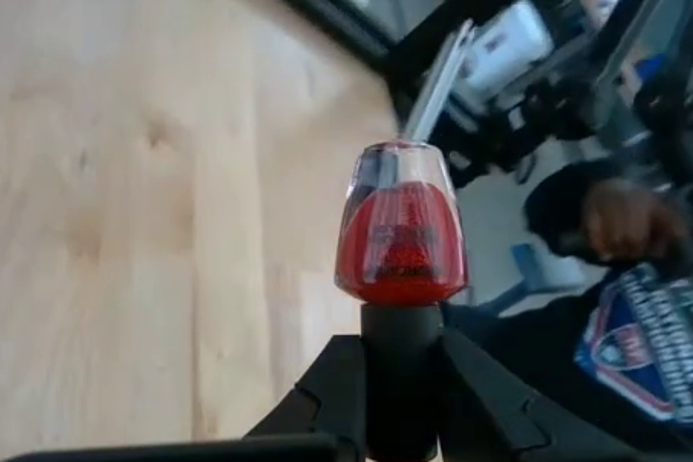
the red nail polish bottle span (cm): 3
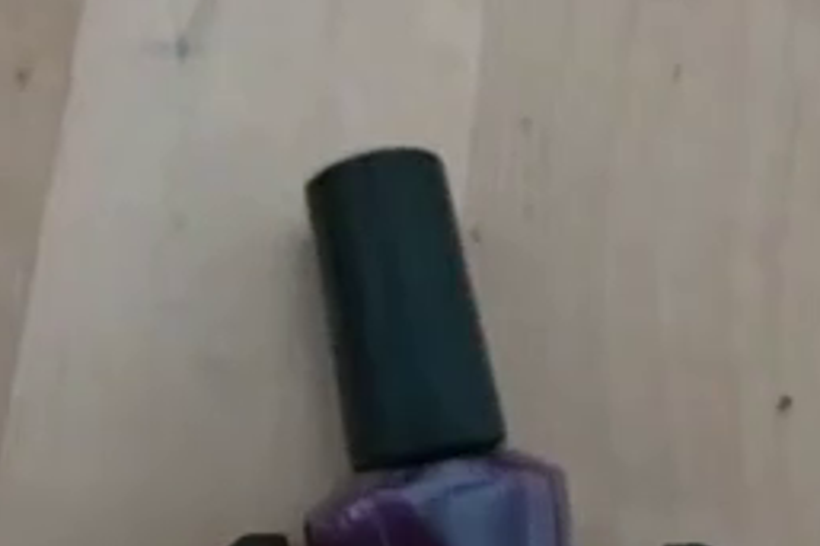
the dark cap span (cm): 3
